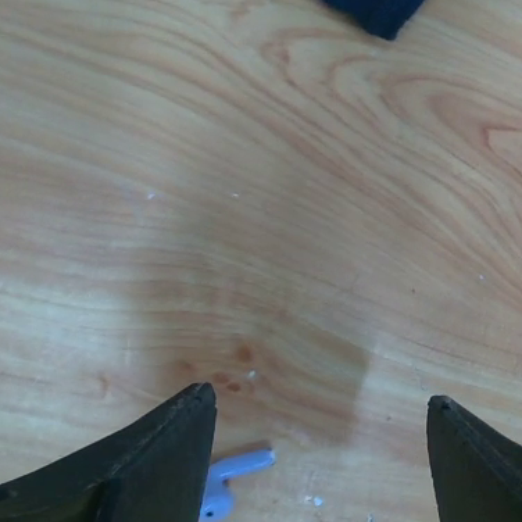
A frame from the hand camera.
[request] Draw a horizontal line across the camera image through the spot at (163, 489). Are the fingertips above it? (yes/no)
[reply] Yes
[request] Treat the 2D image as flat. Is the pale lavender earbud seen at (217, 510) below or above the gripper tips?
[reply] Below
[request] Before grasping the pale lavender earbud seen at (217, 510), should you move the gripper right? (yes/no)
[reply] No
